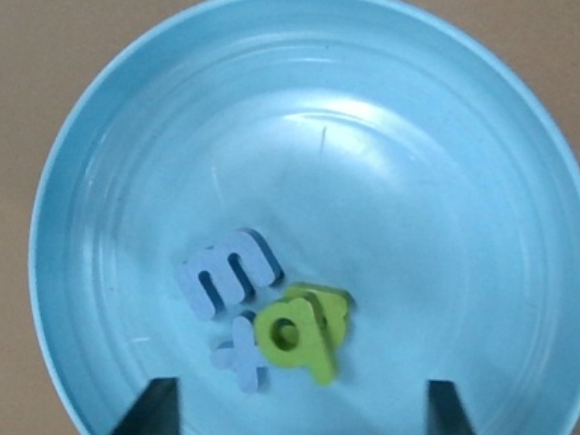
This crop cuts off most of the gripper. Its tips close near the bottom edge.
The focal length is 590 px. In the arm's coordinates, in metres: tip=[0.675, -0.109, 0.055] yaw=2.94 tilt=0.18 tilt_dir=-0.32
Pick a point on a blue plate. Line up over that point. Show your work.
Blue plate: at (327, 119)
Where the gripper would land: (328, 375)
Offset right in the picture: about -0.001 m
Offset up in the picture: about 0.090 m
Picture right, in the arm's axes = (cos(yaw), sin(yaw)) = (cos(2.94), sin(2.94)) = (-0.980, 0.200)
Picture up, in the arm's axes = (-sin(yaw), cos(yaw)) = (-0.200, -0.980)
Move = offset right * picture right + offset up * picture up = -0.001 * (-0.980, 0.200) + 0.090 * (-0.200, -0.980) = (-0.017, -0.088) m
Goal = tip + move = (0.675, -0.109) + (-0.017, -0.088) = (0.658, -0.197) m
Distance to move = sqrt((-0.017)^2 + (-0.088)^2) = 0.090 m
Lined up to begin with (within 0.02 m)? 0.090 >= 0.02, so no
